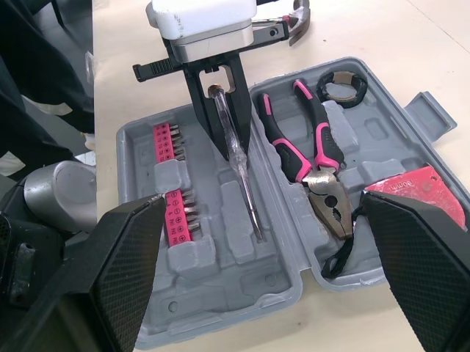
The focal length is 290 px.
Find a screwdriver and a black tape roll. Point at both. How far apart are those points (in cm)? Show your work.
Screwdriver: pixel (237, 157), depth: about 23.7 cm
Black tape roll: pixel (345, 77), depth: about 28.2 cm
Gap across the image: about 13.2 cm
Depth gap = 28.2 - 23.7 = 4.5 cm
Total distance = sqrt(gap across the image^2 + depth gap^2) = sqrt(13.2^2 + 4.5^2) = 13.9 cm
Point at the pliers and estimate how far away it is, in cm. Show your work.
Pixel: (328, 198)
Edge pixels: (285, 174), (340, 151)
Size in pixels = sqrt((340 - 285)^2 + (174 - 151)^2) = 60 px
Real size: about 4.7 cm
Distance = focal length * real size / size in pixels = 290 * 4.7 / 60 = 22.7 cm
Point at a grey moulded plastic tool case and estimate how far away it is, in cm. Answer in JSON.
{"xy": [221, 280], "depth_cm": 20.3}
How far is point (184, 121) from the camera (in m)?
0.283
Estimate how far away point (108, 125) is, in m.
0.317
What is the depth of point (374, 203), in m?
0.093
